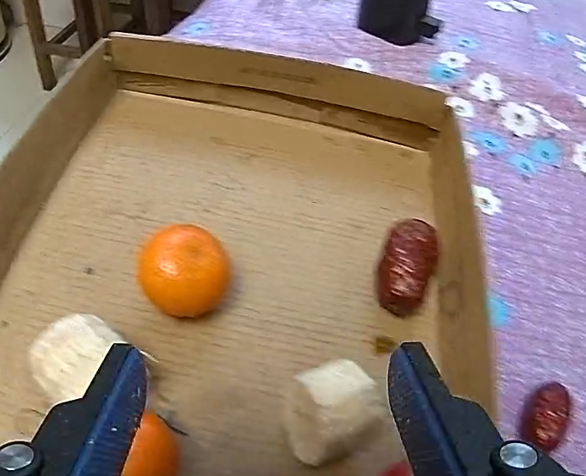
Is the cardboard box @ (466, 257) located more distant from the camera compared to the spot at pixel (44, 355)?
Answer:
yes
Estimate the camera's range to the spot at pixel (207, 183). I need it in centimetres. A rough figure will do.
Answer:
26 centimetres
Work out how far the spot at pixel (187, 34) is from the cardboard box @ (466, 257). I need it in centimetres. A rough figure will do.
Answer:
26 centimetres
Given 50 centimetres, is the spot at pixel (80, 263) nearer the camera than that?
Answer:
yes
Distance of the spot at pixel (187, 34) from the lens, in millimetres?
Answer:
358 millimetres
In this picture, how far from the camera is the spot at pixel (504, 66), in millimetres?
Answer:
362 millimetres
